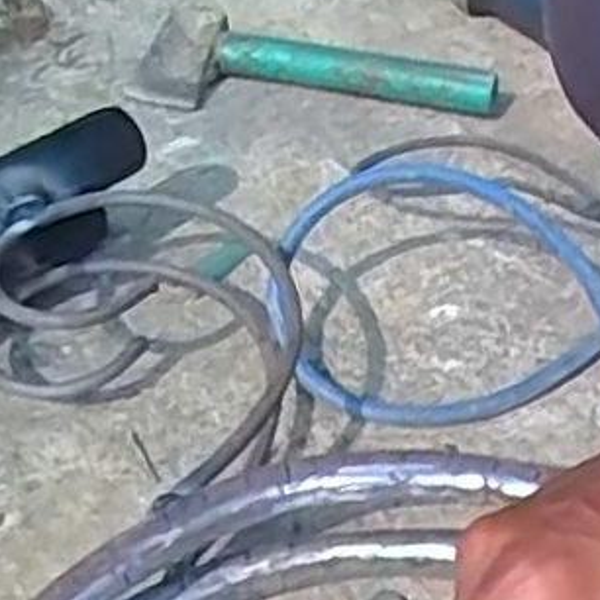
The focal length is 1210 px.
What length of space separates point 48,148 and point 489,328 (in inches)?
10.67

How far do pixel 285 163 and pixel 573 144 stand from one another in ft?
0.708

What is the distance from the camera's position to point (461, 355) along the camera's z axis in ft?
2.245

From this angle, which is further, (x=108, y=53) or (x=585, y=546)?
(x=108, y=53)

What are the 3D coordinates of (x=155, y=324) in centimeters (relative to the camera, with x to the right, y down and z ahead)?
(-8.3, 1.4, 69.7)

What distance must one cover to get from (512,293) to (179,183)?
0.791 ft

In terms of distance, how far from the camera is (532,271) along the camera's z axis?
749mm

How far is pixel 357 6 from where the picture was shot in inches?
41.81

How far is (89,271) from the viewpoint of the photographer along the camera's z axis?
2.301ft

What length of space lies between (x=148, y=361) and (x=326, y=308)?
113mm

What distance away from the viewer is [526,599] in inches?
13.24

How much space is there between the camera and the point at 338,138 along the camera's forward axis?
2.850ft

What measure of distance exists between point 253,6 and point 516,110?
278mm

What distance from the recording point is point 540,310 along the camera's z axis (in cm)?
71.5

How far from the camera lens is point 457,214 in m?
0.788

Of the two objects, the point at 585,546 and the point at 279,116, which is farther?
the point at 279,116

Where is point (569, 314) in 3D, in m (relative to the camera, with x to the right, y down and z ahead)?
(0.158, 0.008, 0.711)

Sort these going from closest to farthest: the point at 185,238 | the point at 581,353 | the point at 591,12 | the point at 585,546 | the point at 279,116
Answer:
the point at 591,12 → the point at 585,546 → the point at 581,353 → the point at 185,238 → the point at 279,116

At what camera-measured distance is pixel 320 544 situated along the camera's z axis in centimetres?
53.4

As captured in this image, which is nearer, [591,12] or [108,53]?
[591,12]

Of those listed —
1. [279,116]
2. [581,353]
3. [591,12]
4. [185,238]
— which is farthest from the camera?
[279,116]

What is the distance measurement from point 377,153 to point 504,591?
540mm

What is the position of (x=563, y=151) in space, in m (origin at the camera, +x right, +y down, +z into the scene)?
(0.191, -0.108, 0.871)
